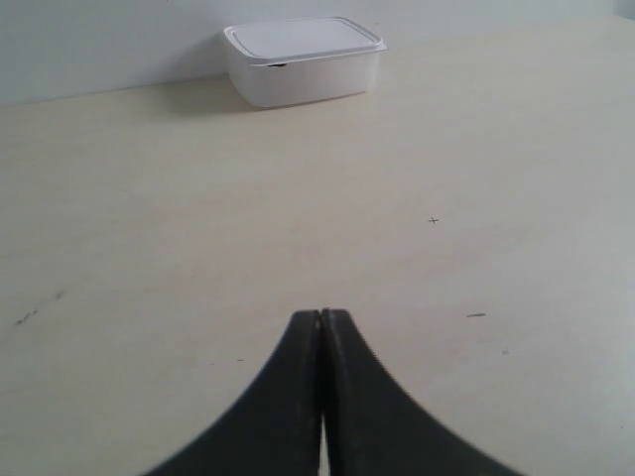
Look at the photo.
<question>Estimate the distance from the camera to the white container seen at (x=303, y=59). Answer in inches.</question>
<answer>22.4</answer>
<question>Which is farther out, pixel (x=470, y=40) or pixel (x=280, y=420)?</question>
<answer>pixel (x=470, y=40)</answer>
<question>Check if pixel (x=296, y=428) is closer to camera than pixel (x=598, y=82). (yes/no)</question>
<answer>yes</answer>
<question>what is distance between the white container seen at (x=303, y=59) and pixel (x=280, y=420)
Answer in inches.</question>
<answer>21.3</answer>
<question>From this vantage point, how far off is pixel (x=234, y=316)? Answer in inches.</question>
<answer>13.2</answer>
<question>What is the depth value of pixel (x=194, y=150)? Answer in inches.</question>
<answer>20.2</answer>
